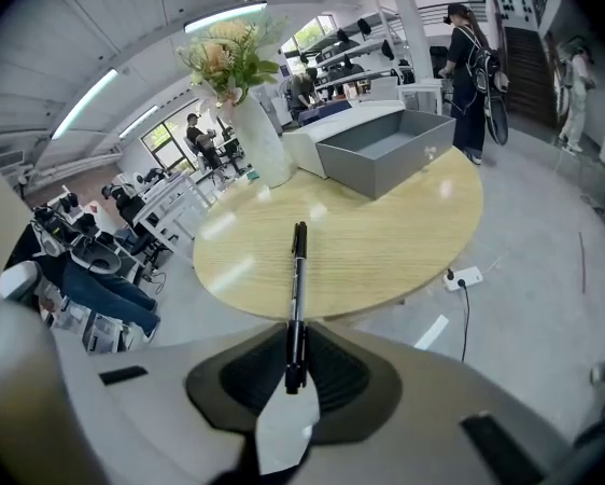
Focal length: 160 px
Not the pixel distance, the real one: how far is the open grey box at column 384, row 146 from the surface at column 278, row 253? 30.6 centimeters.
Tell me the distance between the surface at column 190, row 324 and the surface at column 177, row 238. 187.9 centimeters.
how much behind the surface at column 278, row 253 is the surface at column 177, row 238 212.7 centimeters.
